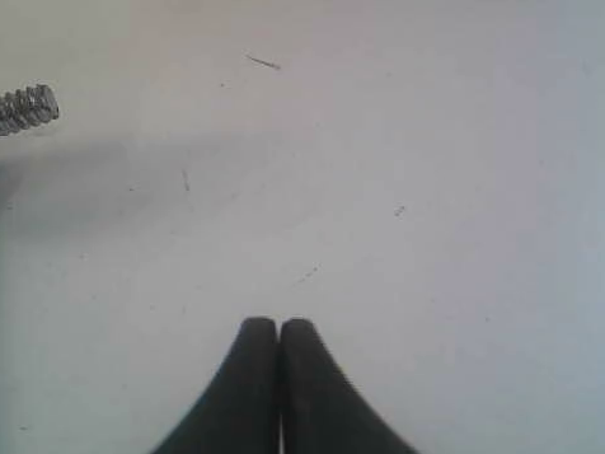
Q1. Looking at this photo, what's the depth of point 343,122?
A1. approx. 36.7 cm

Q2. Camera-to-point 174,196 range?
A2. approx. 35.0 cm

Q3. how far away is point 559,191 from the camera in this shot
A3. approx. 30.6 cm

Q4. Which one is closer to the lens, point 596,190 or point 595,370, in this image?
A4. point 595,370

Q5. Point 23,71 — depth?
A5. approx. 47.6 cm

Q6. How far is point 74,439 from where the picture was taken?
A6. approx. 25.8 cm

